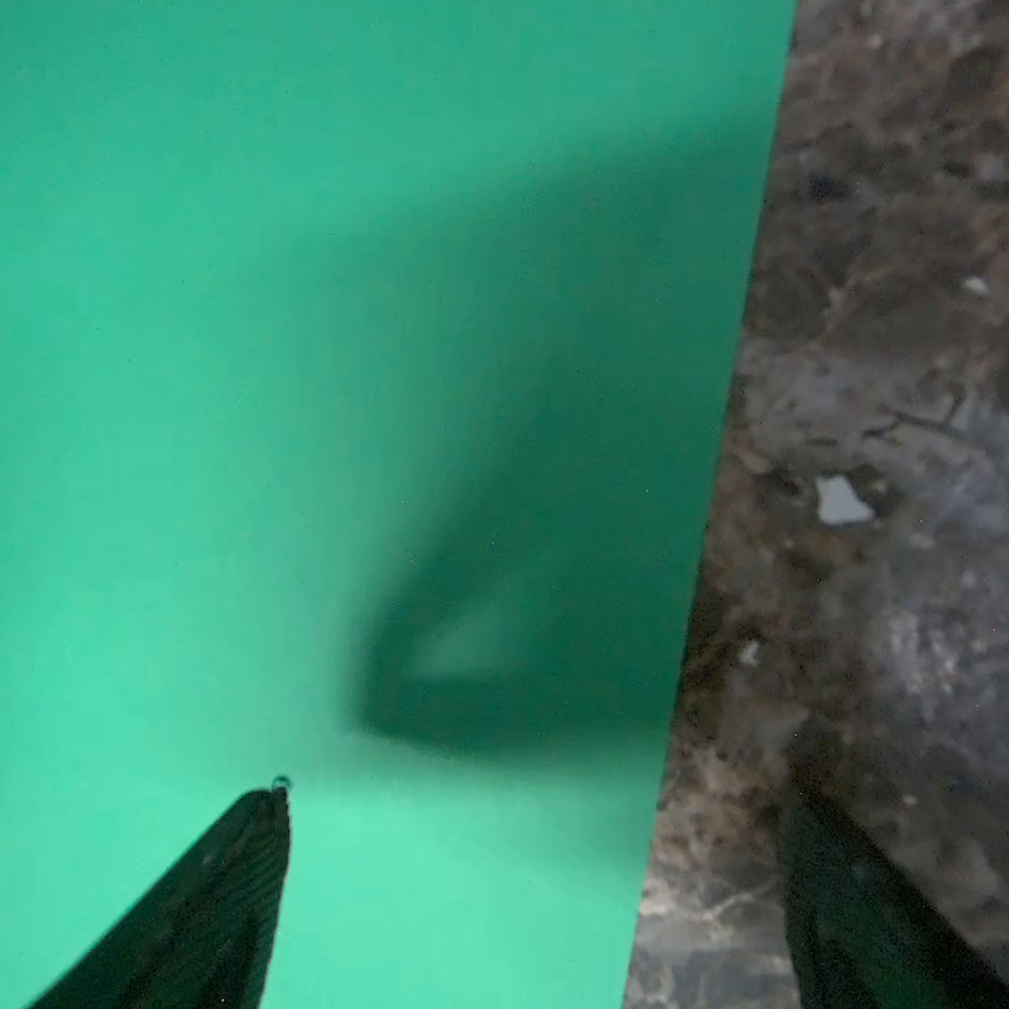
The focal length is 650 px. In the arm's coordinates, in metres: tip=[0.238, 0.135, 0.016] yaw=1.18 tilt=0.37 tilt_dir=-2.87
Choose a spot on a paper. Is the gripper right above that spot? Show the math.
Paper: at (163, 253)
Where the gripper would land: (542, 772)
Gap right in the image ≈ -0.054 m
Gap up in the image ≈ 0.075 m
Image right, in the arm's axes = (cos(yaw), sin(yaw)) = (cos(1.18), sin(1.18)) = (0.381, 0.925)
Image up, in the arm's axes = (-sin(yaw), cos(yaw)) = (-0.925, 0.381)
Move = gap right × image right + gap up × image up = -0.054 × (0.381, 0.925) + 0.075 × (-0.925, 0.381) = (-0.090, -0.021) m
New position = tip + move = (0.238, 0.135) + (-0.090, -0.021) = (0.148, 0.114) m
Length of the move = √((-0.090)² + (-0.021)²) = 0.092 m
Lined up (within 0.02 m)? 0.092 ≥ 0.02, so no
